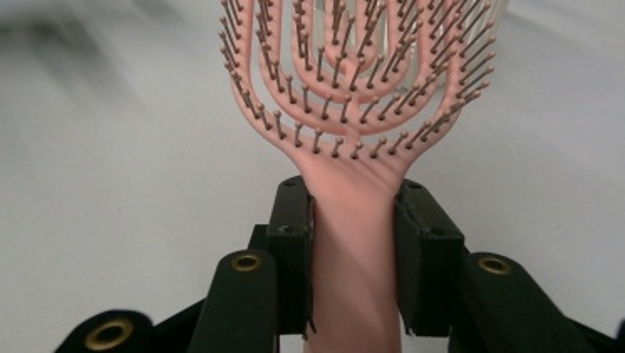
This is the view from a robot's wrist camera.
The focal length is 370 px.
- Could you check if the hairbrush near column 359, row 84 is closer to the camera than 6 cm? True or false?
= false
- Which of the spot at column 220, row 84 or the spot at column 20, row 35 is the shorter distance from the camera?
= spot at column 220, row 84
- Say whether the spot at column 582, row 258 sits closer to the lens than the spot at column 96, row 4 does. True or false?
= true
- how far away is the spot at column 476, row 265 from the camera in this shot
(Unit: centimetres)
= 6.7
- How much more distant from the viewpoint is the spot at column 54, row 84 than the spot at column 372, row 5 (centimetres)?
= 21.6
- From the spot at column 54, row 84, how far is the hairbrush near column 359, row 84 (centimetres)?
= 31.5
